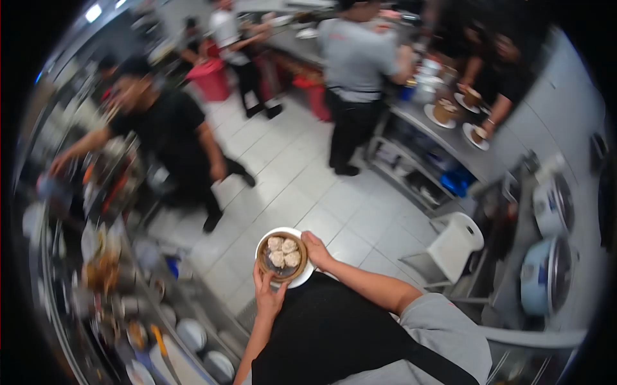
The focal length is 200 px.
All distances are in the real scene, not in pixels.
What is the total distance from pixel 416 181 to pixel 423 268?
692mm

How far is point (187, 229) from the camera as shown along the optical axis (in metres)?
1.40

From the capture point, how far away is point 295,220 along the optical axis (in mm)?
1568

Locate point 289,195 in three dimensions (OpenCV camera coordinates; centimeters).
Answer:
(-19.2, -6.2, 164.0)

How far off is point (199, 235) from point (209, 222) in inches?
5.96

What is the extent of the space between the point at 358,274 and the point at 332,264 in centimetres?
8.1

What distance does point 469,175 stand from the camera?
0.88 m

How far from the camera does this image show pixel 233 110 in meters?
1.74

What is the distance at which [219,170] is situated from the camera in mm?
964

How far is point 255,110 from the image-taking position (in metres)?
1.82

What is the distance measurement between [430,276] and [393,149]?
1030mm

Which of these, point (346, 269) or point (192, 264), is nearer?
point (346, 269)

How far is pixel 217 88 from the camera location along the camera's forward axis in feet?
5.50

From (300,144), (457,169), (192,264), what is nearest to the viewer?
(457,169)

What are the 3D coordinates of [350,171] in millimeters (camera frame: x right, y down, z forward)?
(310, -260, 1576)

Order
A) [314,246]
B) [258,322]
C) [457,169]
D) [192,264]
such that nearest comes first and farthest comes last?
[258,322] → [314,246] → [457,169] → [192,264]

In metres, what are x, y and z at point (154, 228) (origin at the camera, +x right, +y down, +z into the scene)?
(-1.437, 0.234, 1.357)

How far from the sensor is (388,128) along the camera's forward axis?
4.177ft

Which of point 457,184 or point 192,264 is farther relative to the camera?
point 192,264

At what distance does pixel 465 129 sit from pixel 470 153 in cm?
16.0

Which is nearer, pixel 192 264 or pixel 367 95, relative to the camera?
pixel 367 95

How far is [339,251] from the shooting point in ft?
5.06

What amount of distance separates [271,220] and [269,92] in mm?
1272
